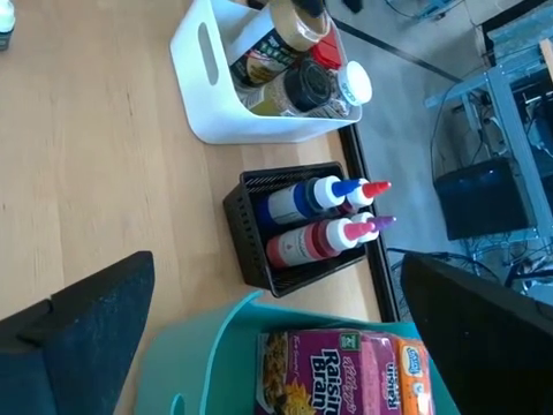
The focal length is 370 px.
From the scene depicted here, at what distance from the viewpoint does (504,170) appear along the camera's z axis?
258.0 centimetres

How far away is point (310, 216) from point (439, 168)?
2.83 m

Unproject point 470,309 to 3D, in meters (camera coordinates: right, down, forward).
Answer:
(0.041, 0.022, 0.083)

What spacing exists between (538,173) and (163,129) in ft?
9.58

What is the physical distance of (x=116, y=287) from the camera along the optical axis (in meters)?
0.08

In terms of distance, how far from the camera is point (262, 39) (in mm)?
360

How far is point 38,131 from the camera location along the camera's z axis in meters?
0.27

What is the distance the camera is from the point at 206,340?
0.21 m

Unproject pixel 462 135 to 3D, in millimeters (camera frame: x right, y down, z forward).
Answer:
(1552, -605, 3253)

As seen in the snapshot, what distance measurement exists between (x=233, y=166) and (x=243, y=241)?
0.292 ft

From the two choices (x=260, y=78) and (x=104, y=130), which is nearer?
(x=104, y=130)

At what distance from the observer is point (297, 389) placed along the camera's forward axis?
30.0cm

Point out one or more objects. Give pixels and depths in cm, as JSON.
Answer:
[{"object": "black tray", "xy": [260, 247], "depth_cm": 32.6}]

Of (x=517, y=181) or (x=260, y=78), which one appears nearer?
(x=260, y=78)

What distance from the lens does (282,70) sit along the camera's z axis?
15.30 inches

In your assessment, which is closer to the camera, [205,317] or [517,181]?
[205,317]

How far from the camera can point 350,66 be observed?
392 mm

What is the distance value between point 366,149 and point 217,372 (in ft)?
6.83
